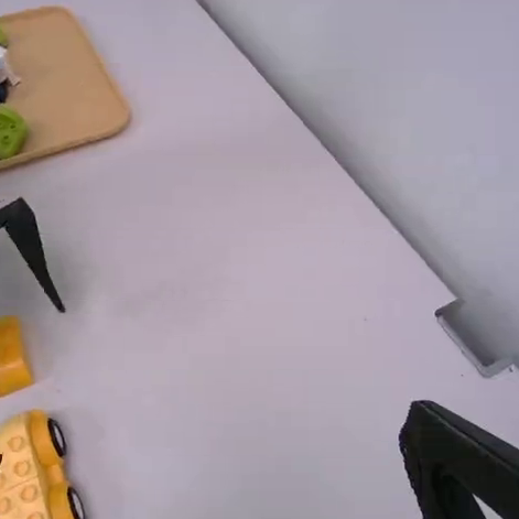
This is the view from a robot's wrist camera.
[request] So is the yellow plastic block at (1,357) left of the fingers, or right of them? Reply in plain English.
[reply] From the hand's current position, the yellow plastic block at (1,357) is to the left.
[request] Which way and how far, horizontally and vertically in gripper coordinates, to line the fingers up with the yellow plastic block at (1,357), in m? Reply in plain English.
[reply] To center the yellow plastic block at (1,357) on the tool axis, the gripper moves 0.149m to the left and 0.128m down.
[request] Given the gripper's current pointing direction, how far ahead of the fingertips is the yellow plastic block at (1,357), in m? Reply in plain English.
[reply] The approach-axis offset between the TCP and the yellow plastic block at (1,357) is 0.192m.
